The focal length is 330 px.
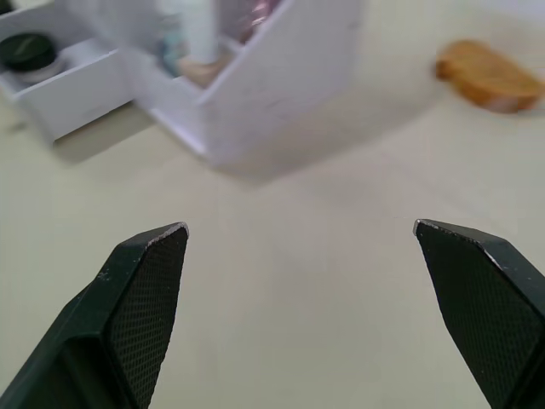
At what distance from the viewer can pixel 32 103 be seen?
0.873ft

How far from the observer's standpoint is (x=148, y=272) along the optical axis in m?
0.071

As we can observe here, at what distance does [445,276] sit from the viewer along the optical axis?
8.6 cm

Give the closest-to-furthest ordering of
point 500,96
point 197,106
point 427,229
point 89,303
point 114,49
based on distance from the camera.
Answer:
point 89,303 < point 427,229 < point 197,106 < point 114,49 < point 500,96

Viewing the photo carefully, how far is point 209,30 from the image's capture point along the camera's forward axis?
234mm

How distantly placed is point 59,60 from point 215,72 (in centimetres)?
19.0

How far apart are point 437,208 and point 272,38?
0.186m

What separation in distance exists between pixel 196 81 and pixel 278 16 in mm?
79

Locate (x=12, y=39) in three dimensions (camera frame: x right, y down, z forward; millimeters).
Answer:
(-256, -159, 322)

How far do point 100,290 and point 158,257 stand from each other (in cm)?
1.8

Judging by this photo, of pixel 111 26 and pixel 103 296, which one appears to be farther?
pixel 111 26

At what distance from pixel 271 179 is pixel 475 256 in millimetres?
224

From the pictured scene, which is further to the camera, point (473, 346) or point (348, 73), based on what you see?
point (348, 73)

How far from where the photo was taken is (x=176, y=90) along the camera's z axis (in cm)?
27.1

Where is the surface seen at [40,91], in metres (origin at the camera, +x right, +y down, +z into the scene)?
(-0.188, -0.089, 0.266)

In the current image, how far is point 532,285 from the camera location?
6.2cm

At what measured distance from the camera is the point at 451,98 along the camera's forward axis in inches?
14.79

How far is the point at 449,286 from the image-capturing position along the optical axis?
0.084 m

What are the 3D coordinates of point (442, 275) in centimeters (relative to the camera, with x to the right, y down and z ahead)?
(4.5, 1.9, 8.7)

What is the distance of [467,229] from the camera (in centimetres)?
8.5

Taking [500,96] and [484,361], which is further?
[500,96]

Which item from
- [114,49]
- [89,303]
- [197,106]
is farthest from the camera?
[114,49]

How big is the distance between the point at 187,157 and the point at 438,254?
253 millimetres
